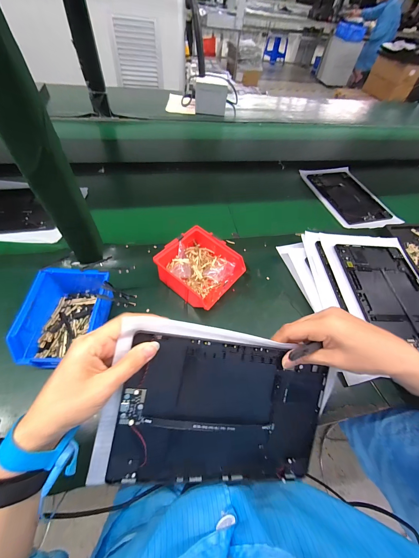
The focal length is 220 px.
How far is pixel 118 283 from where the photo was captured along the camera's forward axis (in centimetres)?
45.3

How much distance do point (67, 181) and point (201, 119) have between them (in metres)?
0.834

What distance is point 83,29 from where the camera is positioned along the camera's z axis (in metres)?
0.642

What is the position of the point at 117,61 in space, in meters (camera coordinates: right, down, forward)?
(-0.837, -1.979, 2.035)

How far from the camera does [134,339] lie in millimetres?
224

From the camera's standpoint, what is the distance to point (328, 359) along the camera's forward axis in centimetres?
23.8

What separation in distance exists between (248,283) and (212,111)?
844mm

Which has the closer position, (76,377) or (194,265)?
(76,377)

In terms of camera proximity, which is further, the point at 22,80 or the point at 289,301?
the point at 289,301

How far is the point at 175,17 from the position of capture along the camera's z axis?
1.818 meters

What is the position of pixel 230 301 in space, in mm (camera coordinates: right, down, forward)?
(41, 44, 436)

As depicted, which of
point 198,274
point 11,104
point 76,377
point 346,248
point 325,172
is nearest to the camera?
point 76,377

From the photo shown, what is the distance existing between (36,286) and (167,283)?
0.206 m

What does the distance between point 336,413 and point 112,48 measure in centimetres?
295.2

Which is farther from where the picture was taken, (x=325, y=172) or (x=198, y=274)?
(x=325, y=172)

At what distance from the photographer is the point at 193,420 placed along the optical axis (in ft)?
0.804

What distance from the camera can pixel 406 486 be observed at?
1.629 feet

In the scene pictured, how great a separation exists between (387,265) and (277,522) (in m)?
0.485

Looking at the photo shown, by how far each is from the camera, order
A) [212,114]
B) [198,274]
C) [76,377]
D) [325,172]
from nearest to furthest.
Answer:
[76,377]
[198,274]
[325,172]
[212,114]

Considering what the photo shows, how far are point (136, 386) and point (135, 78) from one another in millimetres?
2860

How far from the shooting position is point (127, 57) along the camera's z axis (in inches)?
79.92

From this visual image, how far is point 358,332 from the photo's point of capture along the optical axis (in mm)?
224

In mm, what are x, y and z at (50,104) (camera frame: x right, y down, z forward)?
(-685, -751, 963)
